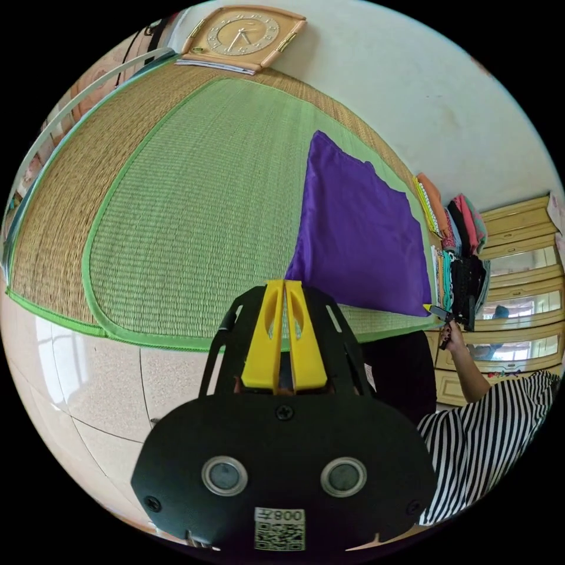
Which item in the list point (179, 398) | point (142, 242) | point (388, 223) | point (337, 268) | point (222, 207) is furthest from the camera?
point (179, 398)

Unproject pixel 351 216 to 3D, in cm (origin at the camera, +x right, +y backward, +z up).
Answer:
(13.9, -30.9, 14.7)

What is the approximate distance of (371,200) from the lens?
35.5 centimetres

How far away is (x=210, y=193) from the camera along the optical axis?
0.191 m

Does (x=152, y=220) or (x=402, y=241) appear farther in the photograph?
(x=402, y=241)

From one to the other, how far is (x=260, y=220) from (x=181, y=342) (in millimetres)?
186

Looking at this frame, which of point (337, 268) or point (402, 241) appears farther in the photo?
point (402, 241)

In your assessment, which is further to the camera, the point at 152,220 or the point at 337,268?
the point at 337,268

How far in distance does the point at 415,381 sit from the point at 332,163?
2.039 ft

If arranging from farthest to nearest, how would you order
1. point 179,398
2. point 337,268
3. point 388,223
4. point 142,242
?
point 179,398 > point 388,223 > point 337,268 > point 142,242

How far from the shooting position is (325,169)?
293 millimetres

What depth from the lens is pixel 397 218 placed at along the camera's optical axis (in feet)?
1.367

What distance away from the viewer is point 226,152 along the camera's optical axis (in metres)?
0.206

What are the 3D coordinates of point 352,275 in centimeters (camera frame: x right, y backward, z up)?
(12.6, -28.9, 2.3)

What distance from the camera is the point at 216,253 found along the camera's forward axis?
0.188 m

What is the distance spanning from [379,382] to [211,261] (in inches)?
23.10

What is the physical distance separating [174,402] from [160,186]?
778 mm

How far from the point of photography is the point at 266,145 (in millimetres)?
243

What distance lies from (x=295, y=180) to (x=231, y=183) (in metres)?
0.121

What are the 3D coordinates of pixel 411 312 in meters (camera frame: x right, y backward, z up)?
(0.373, -0.400, -0.073)

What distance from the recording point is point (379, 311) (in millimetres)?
327

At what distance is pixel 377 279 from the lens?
0.324m

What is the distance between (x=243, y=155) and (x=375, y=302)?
1.232ft
